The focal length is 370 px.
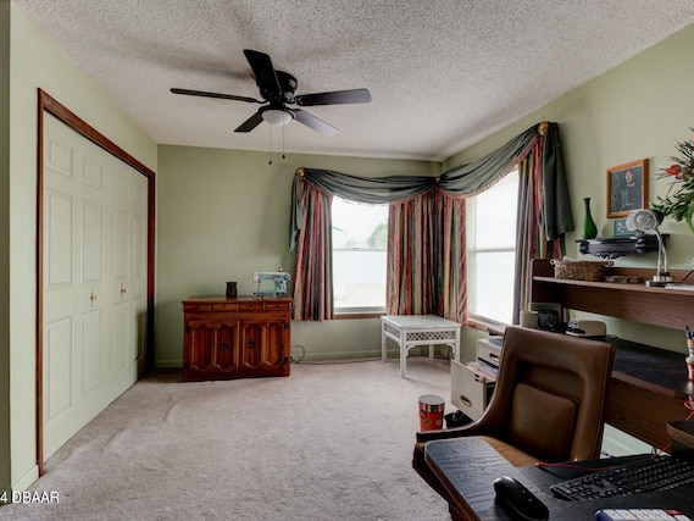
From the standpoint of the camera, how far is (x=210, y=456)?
2.34 m

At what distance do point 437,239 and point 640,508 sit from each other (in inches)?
155

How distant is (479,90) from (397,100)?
0.62 metres

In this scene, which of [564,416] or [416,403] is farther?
[416,403]

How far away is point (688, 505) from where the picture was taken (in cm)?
75

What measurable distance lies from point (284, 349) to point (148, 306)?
4.97 feet

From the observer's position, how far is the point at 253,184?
437cm

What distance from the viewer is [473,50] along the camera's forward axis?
7.25 ft

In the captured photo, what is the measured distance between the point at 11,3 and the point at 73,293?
1649mm

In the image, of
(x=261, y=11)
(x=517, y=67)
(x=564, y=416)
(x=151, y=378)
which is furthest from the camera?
(x=151, y=378)

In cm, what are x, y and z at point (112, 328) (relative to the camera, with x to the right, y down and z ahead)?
(-196, 57, 318)

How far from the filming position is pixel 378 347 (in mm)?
4643

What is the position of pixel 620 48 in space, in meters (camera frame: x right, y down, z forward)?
(1.59, -1.23, 2.15)

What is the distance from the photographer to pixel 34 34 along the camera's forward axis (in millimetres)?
2040

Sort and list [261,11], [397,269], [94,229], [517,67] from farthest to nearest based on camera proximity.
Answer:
[397,269], [94,229], [517,67], [261,11]

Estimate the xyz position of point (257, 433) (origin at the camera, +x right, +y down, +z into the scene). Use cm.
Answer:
(-62, 122, 264)

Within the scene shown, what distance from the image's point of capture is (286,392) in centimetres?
344

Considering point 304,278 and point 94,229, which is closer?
point 94,229

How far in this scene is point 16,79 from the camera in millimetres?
1887

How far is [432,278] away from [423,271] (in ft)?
0.49

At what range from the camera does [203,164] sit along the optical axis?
14.0ft

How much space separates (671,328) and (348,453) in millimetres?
1985

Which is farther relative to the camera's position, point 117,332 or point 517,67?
point 117,332
